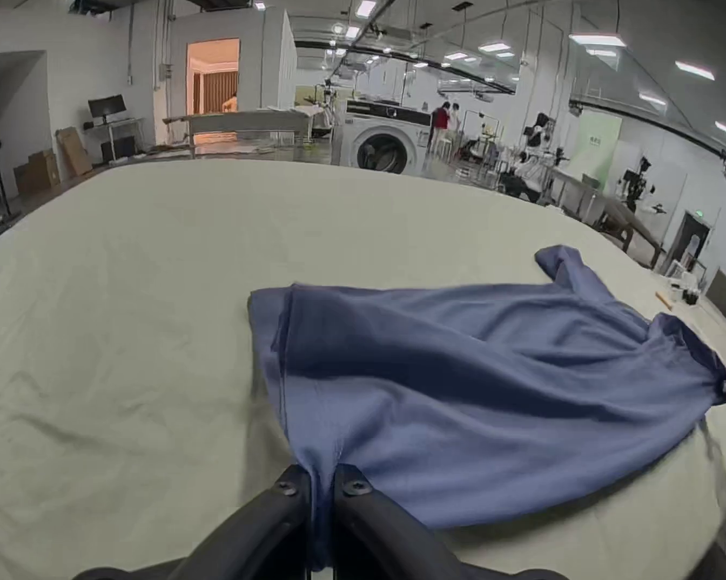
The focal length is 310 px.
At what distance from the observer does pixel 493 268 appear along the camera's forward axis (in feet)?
1.542

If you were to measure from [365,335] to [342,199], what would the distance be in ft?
1.572

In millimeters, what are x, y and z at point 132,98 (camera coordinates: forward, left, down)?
(4118, 4244, -4030)

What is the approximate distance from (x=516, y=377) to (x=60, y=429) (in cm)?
32.4

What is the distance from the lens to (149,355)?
205 millimetres

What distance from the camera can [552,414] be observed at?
0.583 ft

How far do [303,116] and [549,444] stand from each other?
196.4 centimetres

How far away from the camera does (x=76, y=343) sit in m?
0.191

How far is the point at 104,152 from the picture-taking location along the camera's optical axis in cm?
377.1

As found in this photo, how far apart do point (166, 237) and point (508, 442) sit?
0.464 metres

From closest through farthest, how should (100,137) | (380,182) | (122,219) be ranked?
(122,219) < (380,182) < (100,137)

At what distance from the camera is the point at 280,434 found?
0.582 feet

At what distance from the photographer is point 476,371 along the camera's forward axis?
18.2 centimetres

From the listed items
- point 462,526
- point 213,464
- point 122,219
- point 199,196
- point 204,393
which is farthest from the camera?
point 199,196

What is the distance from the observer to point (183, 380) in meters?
0.194

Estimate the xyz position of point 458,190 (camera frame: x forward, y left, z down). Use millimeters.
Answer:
(960, -316, -331)

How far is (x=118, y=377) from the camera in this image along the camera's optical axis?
0.179 metres

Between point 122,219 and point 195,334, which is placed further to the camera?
point 122,219

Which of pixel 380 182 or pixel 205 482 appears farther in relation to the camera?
pixel 380 182

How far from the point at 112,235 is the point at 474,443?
21.11 inches

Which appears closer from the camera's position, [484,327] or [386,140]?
[484,327]

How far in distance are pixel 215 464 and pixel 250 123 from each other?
199.4 cm

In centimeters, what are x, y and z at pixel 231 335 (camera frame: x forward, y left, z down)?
(24.4, 11.3, 3.8)
